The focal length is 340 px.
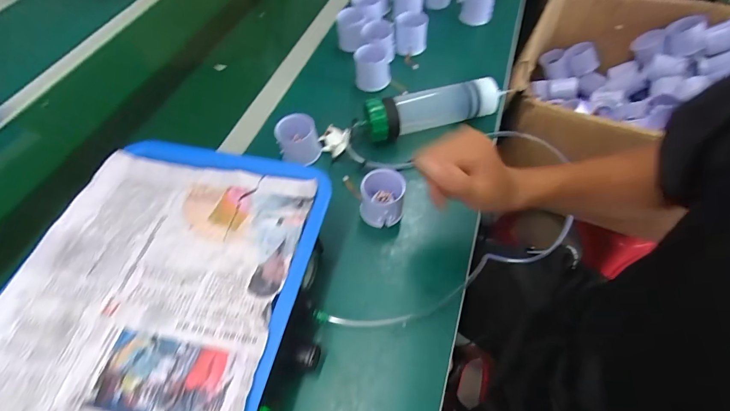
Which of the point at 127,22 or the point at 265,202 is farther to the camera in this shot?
the point at 127,22

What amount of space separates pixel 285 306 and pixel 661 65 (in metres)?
0.847

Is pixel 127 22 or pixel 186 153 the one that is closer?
pixel 186 153

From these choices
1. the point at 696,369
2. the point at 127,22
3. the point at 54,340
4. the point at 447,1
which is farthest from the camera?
the point at 127,22

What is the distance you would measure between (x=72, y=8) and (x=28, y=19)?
9.0 cm

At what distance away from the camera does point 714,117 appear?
304 mm

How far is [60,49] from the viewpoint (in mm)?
832

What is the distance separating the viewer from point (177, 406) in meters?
0.259

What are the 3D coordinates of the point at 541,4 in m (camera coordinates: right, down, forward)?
(0.531, -0.603, 1.026)

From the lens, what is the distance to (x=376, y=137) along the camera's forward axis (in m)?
0.479

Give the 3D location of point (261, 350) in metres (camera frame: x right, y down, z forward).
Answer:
(-0.082, 0.115, 0.270)

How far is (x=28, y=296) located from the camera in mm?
307

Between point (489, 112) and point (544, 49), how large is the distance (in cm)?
40.2

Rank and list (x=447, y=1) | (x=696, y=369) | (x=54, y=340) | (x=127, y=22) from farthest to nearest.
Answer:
(x=127, y=22), (x=447, y=1), (x=696, y=369), (x=54, y=340)

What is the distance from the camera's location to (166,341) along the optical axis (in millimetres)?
286

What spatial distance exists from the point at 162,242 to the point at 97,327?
0.086 metres

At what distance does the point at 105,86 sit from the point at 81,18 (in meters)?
0.166

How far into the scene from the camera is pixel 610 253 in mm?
752

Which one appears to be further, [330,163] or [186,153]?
[330,163]

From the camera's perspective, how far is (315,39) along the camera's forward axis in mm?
640

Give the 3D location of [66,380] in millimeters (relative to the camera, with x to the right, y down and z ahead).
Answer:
(-240, 141, 274)

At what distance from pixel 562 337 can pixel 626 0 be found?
28.74 inches

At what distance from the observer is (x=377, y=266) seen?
41.0 cm
